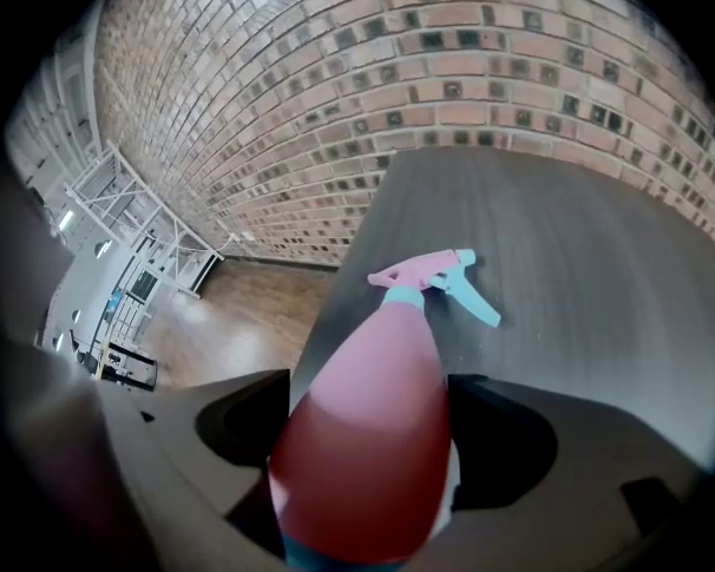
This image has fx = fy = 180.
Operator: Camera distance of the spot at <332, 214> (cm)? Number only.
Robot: 76.0
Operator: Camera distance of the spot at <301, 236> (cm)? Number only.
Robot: 100.3
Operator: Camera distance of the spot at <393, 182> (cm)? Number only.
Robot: 26.8
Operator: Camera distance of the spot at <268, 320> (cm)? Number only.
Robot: 120.8
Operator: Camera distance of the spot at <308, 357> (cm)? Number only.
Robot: 15.4
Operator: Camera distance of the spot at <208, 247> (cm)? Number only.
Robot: 177.7
